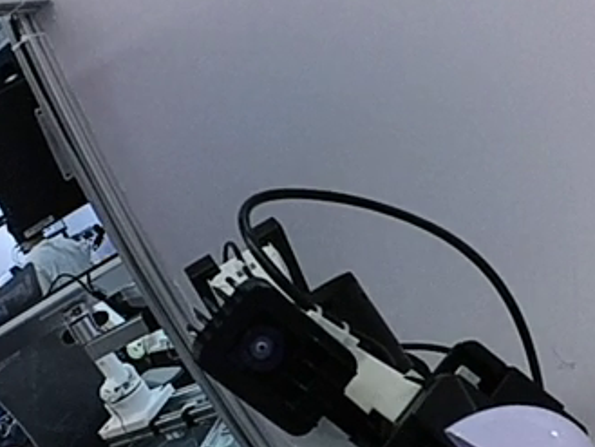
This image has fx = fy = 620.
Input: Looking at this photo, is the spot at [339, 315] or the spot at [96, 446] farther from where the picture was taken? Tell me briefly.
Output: The spot at [96, 446], by depth.
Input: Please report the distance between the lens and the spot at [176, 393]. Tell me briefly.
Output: It's roughly 53.2 in from the lens.
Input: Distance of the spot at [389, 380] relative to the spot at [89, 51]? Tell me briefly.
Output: It's about 22.6 in.
